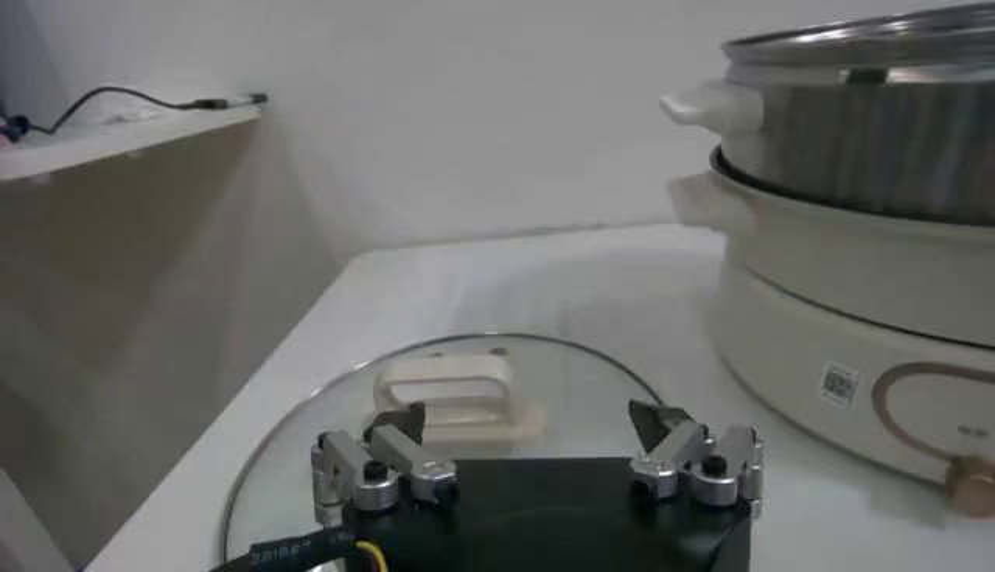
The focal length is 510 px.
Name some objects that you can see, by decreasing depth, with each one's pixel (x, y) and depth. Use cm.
- white wall shelf: [39, 154]; 37.6 cm
- glass pot lid: [580, 395]; 36.7 cm
- white electric steamer pot: [851, 181]; 23.2 cm
- glass pot lid: [966, 33]; 18.5 cm

